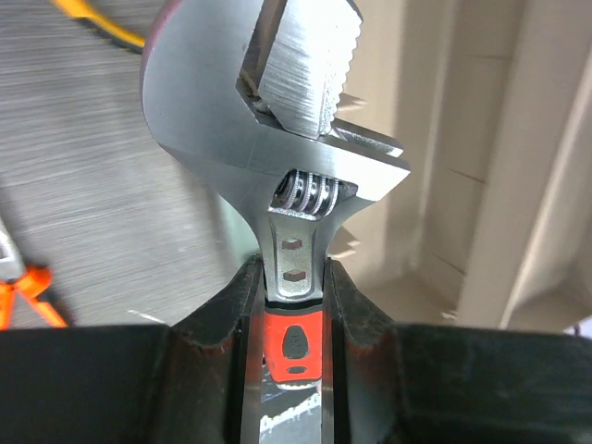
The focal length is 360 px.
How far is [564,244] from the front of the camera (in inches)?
14.06

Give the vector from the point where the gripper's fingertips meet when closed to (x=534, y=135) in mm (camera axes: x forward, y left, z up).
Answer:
(78, -153, 73)

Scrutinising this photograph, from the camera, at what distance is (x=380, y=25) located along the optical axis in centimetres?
29.8

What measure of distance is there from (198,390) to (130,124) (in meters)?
0.250

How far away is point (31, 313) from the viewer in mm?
289

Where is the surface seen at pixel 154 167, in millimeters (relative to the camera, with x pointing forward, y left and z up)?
(280, 110, 43)

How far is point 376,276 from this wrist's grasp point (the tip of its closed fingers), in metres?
0.316

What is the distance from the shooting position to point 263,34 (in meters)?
0.069

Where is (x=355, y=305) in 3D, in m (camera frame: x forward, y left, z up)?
(0.094, -0.015, -0.021)

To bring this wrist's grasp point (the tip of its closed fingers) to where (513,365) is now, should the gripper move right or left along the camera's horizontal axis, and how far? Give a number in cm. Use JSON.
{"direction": "right", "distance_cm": 2.2}

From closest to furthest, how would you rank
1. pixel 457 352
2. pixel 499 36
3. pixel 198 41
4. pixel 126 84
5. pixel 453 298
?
pixel 457 352
pixel 198 41
pixel 126 84
pixel 499 36
pixel 453 298

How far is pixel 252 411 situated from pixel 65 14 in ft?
0.814

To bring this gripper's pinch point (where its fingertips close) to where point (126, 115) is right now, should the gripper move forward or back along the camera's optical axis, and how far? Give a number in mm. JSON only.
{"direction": "forward", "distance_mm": 106}

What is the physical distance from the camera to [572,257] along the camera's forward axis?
37.0 cm

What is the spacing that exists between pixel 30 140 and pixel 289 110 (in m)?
0.238

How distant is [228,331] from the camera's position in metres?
0.075

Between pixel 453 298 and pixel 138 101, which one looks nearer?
pixel 138 101

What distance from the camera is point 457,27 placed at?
326mm

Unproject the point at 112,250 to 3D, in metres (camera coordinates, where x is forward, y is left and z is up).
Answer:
(0.295, 0.151, -0.022)

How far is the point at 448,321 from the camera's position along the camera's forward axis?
1.282 feet

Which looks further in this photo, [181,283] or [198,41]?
[181,283]

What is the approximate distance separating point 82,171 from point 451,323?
37.1cm

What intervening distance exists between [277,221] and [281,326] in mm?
55

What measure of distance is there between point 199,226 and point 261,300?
20.8 cm

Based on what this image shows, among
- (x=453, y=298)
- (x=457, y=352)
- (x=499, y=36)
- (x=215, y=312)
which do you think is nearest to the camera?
(x=457, y=352)

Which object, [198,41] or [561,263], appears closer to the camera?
[198,41]

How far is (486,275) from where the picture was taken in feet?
0.951
